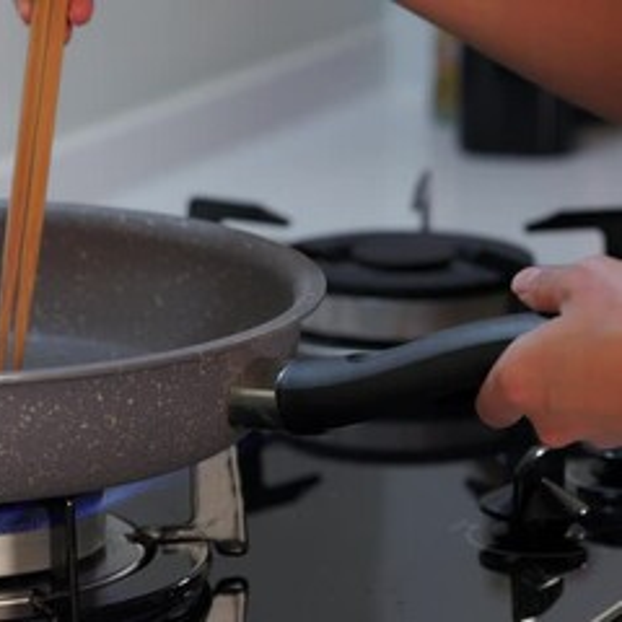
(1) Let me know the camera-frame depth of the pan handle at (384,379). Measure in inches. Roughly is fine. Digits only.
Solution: 43
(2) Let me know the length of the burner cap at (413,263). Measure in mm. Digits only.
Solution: 104
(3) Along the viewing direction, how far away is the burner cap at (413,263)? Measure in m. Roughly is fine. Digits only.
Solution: 1.48
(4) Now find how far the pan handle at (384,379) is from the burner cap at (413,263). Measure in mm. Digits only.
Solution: 389
